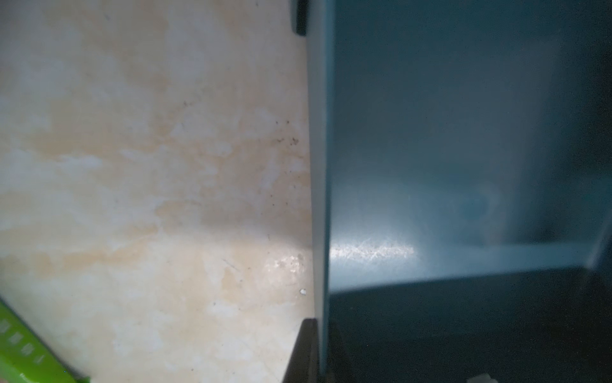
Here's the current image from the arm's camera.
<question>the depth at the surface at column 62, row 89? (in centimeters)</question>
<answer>8.1</answer>
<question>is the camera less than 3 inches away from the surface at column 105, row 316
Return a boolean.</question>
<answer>false</answer>
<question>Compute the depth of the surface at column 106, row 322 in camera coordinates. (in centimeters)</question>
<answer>11.8</answer>
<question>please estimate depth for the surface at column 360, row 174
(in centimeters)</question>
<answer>10.2</answer>
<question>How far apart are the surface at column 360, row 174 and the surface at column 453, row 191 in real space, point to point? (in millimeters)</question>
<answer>53</answer>
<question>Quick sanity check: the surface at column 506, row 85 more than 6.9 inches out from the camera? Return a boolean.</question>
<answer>false</answer>
